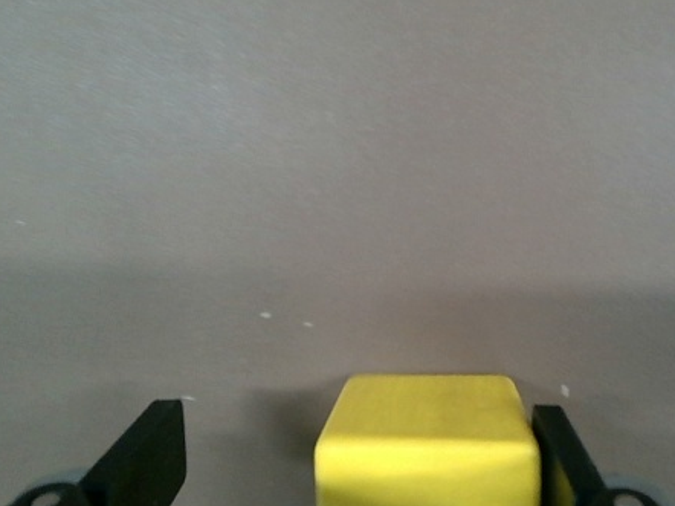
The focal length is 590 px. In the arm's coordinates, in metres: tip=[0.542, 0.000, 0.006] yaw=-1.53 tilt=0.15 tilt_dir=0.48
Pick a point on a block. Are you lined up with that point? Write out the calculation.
Block: pixel (426, 462)
Where the gripper would land: (363, 419)
Gap right in the picture ≈ 0.018 m
Gap up in the picture ≈ 0.004 m
Picture right, in the arm's axes = (cos(yaw), sin(yaw)) = (cos(-1.53), sin(-1.53)) = (0.041, -0.999)
Picture up, in the arm's axes = (-sin(yaw), cos(yaw)) = (0.999, 0.041)
Move = gap right * picture right + gap up * picture up = 0.018 * (0.041, -0.999) + 0.004 * (0.999, 0.041) = (0.005, -0.018) m
New position = tip + move = (0.542, 0.000) + (0.005, -0.018) = (0.547, -0.018) m
Distance to move = sqrt(0.005^2 + (-0.018)^2) = 0.019 m
Lined up (within 0.02 m)? 0.019 < 0.02, so yes
